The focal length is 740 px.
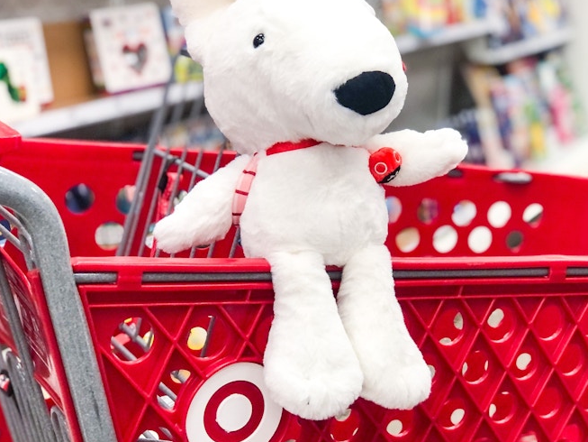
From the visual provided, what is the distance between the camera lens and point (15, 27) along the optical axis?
5.57 feet

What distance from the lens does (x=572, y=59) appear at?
3.59m

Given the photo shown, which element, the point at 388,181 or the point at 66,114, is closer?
the point at 388,181

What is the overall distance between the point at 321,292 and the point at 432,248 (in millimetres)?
636

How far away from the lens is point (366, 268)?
748mm

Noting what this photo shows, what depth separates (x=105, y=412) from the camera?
2.14 feet

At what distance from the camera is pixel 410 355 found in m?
0.75

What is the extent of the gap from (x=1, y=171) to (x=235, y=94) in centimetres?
28

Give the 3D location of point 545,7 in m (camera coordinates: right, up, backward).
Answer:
(1.13, 0.96, -3.33)

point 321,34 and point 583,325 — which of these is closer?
point 321,34

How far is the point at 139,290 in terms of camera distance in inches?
25.9

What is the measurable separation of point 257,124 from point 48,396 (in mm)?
388

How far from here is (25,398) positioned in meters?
0.84

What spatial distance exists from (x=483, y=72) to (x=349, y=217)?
242 centimetres

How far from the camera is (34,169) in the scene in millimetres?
1057

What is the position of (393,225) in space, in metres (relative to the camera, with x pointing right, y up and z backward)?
(0.17, -0.01, -1.29)

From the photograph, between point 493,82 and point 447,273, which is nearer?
point 447,273

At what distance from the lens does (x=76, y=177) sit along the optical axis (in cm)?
109

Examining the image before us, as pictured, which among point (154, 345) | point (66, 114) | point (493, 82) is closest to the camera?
point (154, 345)

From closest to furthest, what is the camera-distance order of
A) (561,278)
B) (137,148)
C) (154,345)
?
(154,345) < (561,278) < (137,148)

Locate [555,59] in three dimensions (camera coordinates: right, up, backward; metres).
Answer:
(1.23, 0.76, -3.48)

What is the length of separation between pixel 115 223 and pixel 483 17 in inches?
81.4
